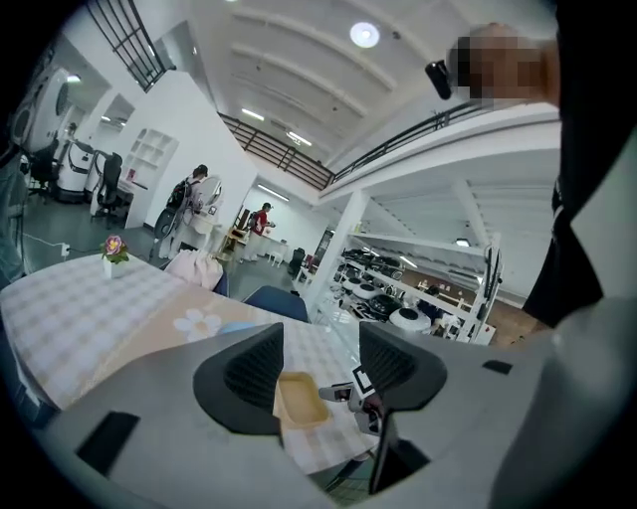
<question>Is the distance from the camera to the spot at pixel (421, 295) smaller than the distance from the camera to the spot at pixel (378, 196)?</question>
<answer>yep</answer>
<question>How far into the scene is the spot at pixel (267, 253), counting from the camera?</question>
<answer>5.13 meters</answer>
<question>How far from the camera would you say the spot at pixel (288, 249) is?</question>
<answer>5.50 meters</answer>
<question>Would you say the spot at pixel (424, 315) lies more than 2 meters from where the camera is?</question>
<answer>nope</answer>
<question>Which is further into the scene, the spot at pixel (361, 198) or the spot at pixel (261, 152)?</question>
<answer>the spot at pixel (261, 152)</answer>
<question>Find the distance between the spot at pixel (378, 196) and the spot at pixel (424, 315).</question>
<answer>2.45 meters</answer>
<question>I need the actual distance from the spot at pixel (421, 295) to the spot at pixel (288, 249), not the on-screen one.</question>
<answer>4.94 meters</answer>
